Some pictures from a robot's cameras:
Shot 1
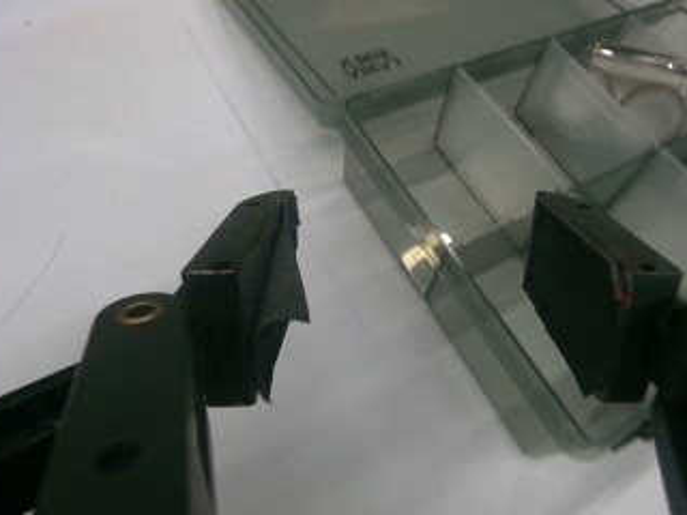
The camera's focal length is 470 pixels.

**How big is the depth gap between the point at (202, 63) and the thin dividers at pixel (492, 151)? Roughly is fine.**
5 cm.

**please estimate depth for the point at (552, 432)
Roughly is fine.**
12 cm.

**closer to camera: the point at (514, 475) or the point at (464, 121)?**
The point at (514, 475).

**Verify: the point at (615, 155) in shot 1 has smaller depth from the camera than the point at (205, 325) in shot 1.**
No.

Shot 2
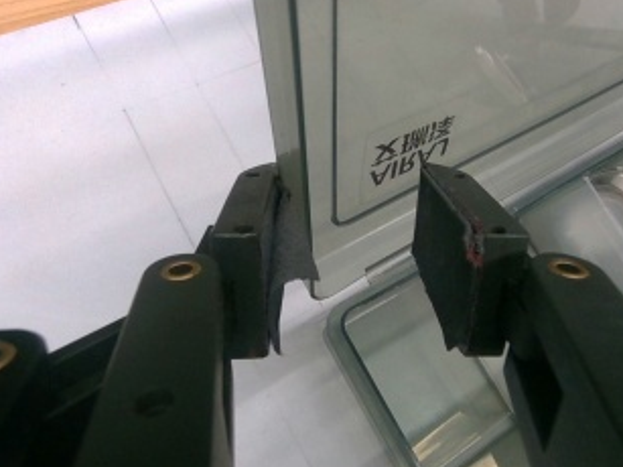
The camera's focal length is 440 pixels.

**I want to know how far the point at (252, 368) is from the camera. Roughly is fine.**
15 cm.

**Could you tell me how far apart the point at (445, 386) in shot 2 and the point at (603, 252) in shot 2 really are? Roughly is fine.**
7 cm.

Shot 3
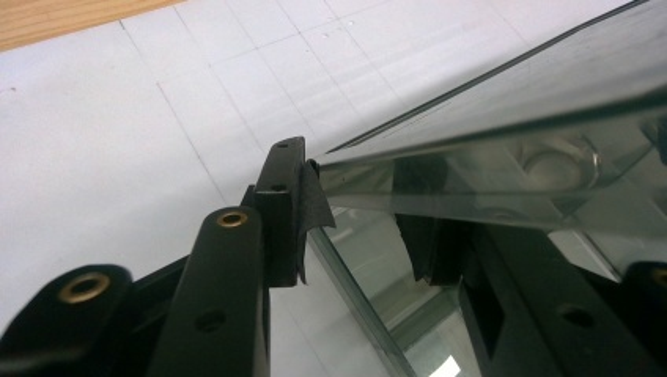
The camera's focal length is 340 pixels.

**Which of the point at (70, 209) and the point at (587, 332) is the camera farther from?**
The point at (70, 209).

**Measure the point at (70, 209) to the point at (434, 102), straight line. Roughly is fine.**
21 cm.

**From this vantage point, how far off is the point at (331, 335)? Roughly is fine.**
16 cm.

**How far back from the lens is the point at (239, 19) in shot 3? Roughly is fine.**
21 cm.

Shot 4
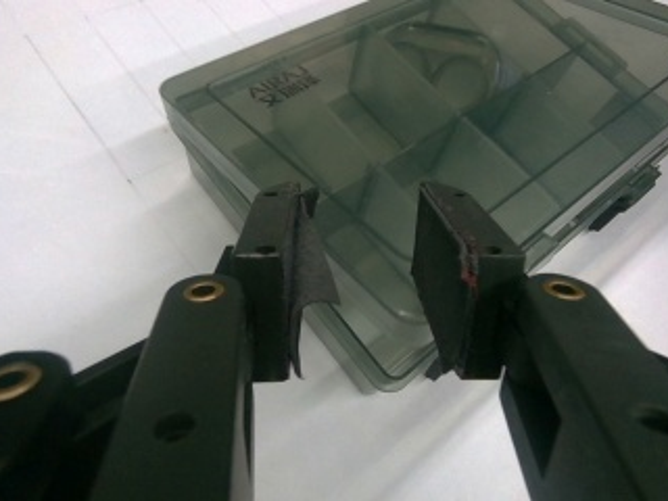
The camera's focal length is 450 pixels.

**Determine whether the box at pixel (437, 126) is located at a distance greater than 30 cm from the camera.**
No.

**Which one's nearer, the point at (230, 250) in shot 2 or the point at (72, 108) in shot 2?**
The point at (230, 250) in shot 2.

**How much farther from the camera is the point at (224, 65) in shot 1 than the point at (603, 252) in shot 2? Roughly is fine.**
7 cm.

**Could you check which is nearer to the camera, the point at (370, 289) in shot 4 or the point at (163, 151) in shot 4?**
The point at (370, 289) in shot 4.

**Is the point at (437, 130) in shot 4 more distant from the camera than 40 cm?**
No.

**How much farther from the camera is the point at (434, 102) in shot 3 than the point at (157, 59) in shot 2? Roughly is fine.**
3 cm.

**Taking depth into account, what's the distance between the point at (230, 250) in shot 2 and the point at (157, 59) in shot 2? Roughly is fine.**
14 cm.

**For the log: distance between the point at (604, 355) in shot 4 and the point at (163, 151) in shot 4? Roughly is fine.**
20 cm.

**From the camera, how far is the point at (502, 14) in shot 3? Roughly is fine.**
26 cm.

